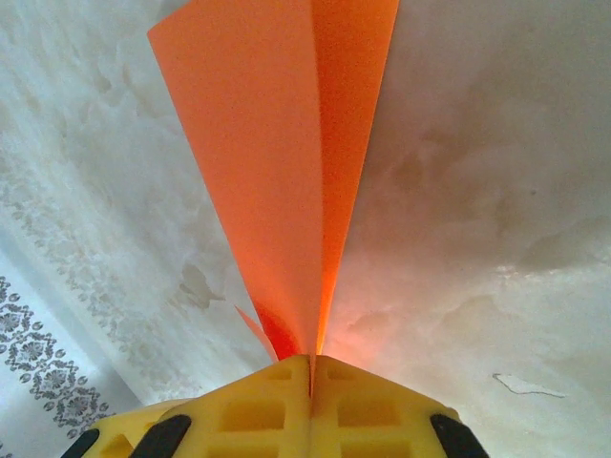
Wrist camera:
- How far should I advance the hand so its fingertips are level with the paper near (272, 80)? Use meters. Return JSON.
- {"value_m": 0.037}
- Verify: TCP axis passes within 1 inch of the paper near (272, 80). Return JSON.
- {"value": false}
